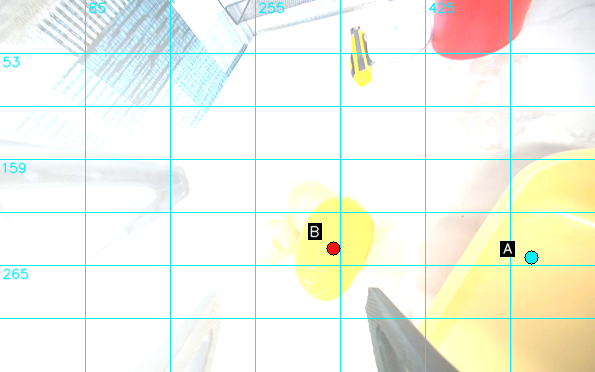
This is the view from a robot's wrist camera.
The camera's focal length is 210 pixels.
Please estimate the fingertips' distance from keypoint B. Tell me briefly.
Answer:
Around 8.2 cm to keypoint B.
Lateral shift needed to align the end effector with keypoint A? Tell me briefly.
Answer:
Should be 21.9 cm right.
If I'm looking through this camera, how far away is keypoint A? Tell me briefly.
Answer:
Depth: 19.4 cm.
